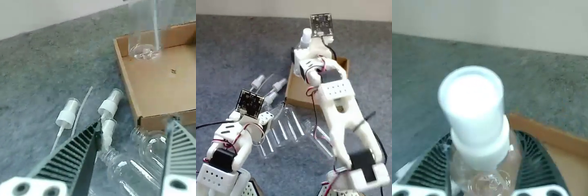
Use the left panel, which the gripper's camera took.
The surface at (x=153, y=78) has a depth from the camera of 11.4 in.
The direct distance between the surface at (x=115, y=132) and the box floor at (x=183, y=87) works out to 4.8 in.
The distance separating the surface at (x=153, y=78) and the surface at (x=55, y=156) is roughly 9.0 in.
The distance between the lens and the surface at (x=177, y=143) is 3.9 in.
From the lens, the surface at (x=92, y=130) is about 5.0 in away.
